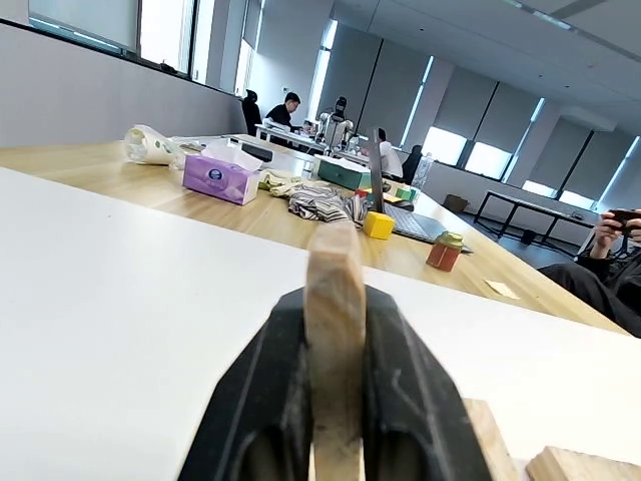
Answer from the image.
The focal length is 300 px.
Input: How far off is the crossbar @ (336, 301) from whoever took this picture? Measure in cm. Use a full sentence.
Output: The estimated depth of the crossbar @ (336, 301) from the camera is 5.9 centimetres.
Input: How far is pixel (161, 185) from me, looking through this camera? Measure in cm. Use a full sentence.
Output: From the lens, pixel (161, 185) is about 54.6 centimetres away.
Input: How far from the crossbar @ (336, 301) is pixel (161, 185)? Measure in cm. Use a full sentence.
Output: The crossbar @ (336, 301) lies at a distance from pixel (161, 185) of about 59.3 centimetres.
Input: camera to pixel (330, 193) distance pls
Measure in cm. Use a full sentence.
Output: The camera is separated from pixel (330, 193) by 71.1 centimetres.
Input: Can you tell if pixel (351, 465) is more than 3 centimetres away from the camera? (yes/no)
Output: Yes.
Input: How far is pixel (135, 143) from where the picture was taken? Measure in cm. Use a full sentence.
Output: Pixel (135, 143) appears at a camera distance of 64.9 centimetres.
